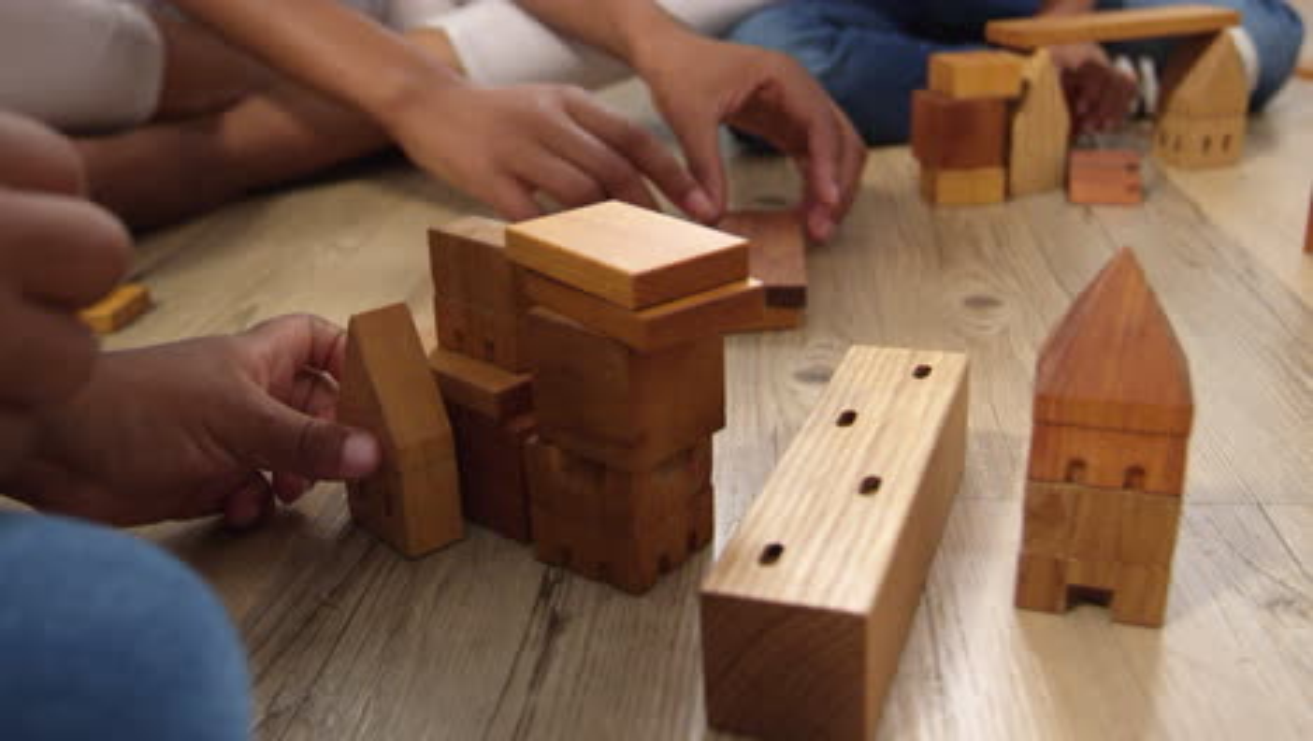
the wooden toy castle at <1106, 453> to the triangular roof block at <1115, 360> straight line (mm): 27
the wooden block tower at <627, 383> size along longest axis (mm): 110
the wooden block tower at <627, 383> width, estimated (mm): 55
measured depth of the triangular roof block at <1115, 360> (mm): 535
approx. length of the wooden toy castle at <1106, 453> (mm): 97
